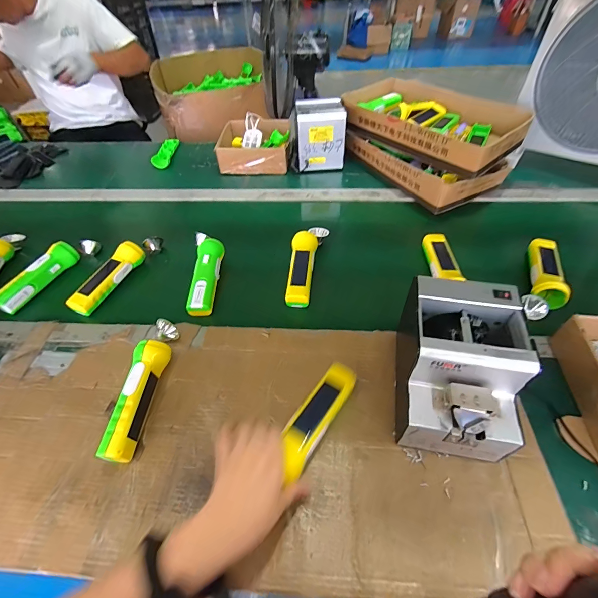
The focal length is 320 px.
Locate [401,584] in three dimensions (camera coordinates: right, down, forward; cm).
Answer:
(10.9, 30.2, 34.1)

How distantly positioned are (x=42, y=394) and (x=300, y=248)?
0.49 m

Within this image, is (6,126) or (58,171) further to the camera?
(6,126)

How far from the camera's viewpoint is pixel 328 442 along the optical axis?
17.15 inches

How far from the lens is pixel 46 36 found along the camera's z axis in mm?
1267

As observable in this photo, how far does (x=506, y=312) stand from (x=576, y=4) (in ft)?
2.46

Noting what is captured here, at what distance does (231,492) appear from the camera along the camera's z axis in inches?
12.93

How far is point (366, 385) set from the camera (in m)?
0.48

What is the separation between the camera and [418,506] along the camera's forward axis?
387mm

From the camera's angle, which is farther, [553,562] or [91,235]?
[91,235]

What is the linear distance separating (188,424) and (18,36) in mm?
1752

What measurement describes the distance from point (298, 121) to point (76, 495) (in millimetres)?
838

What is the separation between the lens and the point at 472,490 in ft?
1.29

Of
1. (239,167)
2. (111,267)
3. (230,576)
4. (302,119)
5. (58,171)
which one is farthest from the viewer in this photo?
(58,171)

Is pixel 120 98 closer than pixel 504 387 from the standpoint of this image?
No

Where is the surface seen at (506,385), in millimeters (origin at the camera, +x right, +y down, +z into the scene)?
(248, 103, 387)

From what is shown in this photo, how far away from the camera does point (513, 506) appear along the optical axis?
37.7 centimetres

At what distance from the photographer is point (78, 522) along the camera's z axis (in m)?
0.39

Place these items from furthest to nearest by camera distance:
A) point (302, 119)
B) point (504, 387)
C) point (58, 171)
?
point (58, 171), point (302, 119), point (504, 387)

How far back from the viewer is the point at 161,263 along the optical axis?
70.6 cm

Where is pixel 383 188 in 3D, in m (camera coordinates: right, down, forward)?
(0.217, -0.284, 0.829)

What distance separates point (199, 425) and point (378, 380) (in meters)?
0.27

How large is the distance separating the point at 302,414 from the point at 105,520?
26.6cm
